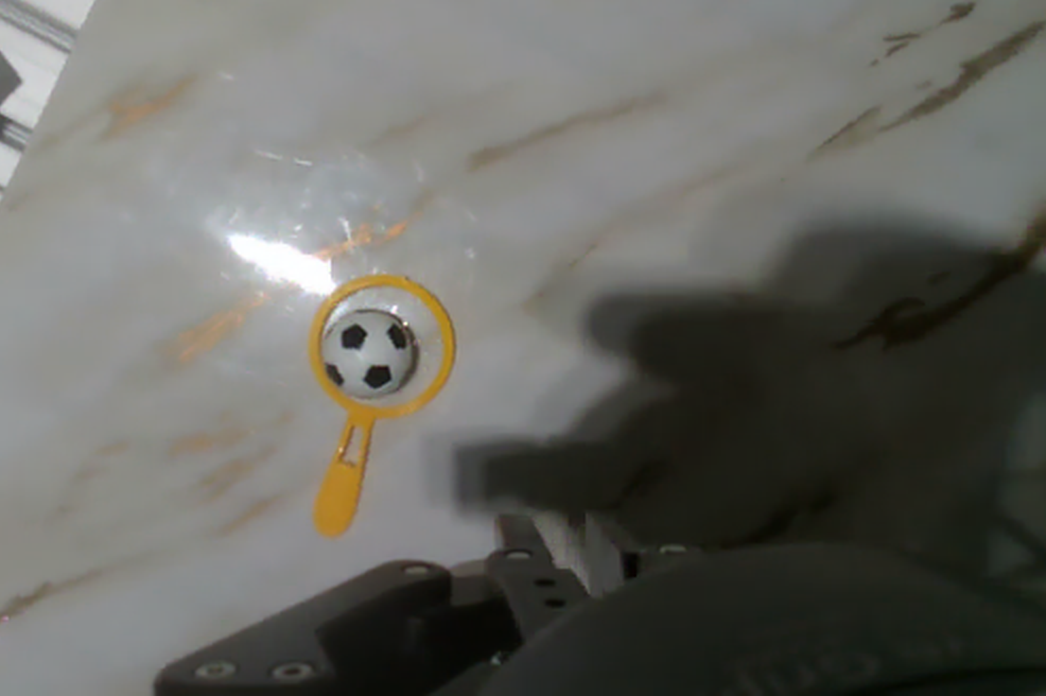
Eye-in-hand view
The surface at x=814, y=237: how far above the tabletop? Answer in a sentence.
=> Its height is 0.0 in.
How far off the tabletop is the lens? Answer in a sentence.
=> The camera is at 15.6 in.
